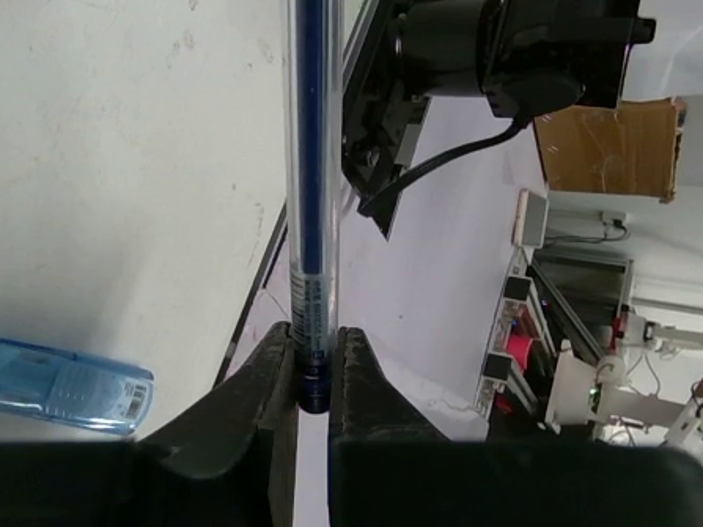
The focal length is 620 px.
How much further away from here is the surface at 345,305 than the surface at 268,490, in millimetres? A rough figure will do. about 329mm
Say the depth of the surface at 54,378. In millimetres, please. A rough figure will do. about 201mm
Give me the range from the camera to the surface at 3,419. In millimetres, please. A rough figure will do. about 201mm
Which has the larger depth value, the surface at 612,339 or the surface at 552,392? the surface at 612,339
